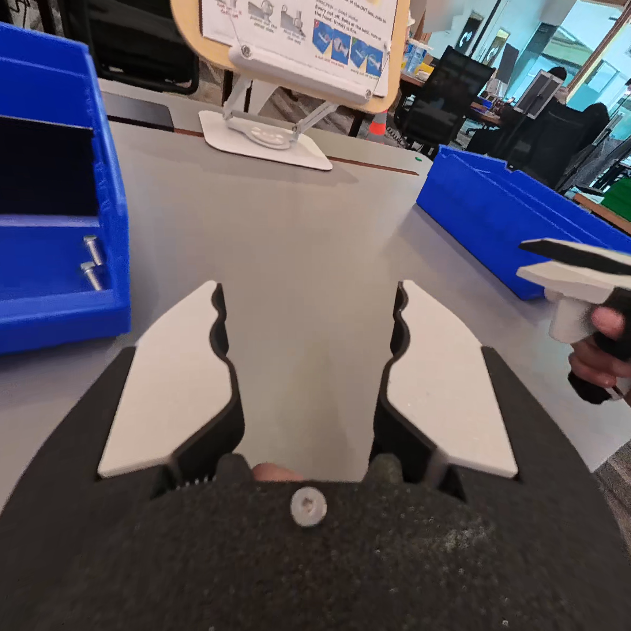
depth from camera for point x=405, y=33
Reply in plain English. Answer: Seen from the camera, point x=405, y=33 lies at a depth of 44.8 centimeters.
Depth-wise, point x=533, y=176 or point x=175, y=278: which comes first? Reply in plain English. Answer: Of point x=533, y=176 and point x=175, y=278, the camera is closer to point x=175, y=278.
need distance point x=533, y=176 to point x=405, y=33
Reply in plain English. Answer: Taking depth into account, point x=533, y=176 and point x=405, y=33 are 209.5 centimeters apart.
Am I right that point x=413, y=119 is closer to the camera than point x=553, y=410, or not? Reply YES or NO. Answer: NO
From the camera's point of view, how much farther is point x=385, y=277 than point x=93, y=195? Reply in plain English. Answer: Point x=385, y=277 is more remote from the camera than point x=93, y=195 by 11.9 centimeters.
